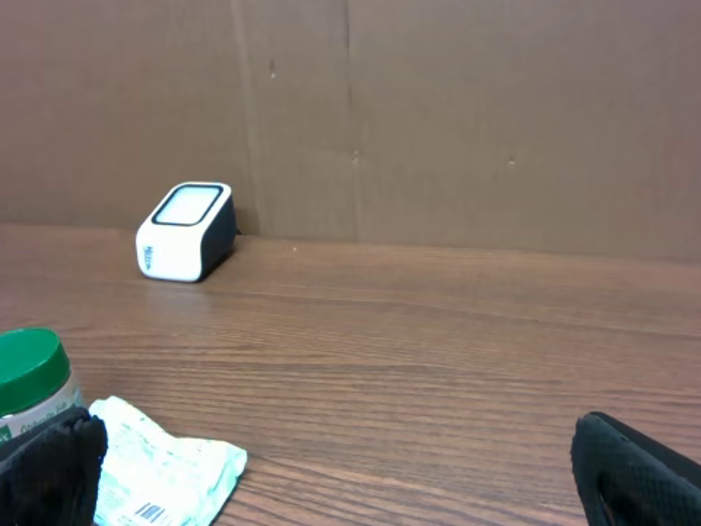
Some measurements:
Left/right direction to push the green lid to the crinkled green packet: right.
The vertical direction in the picture that takes the green lid to the crinkled green packet is down.
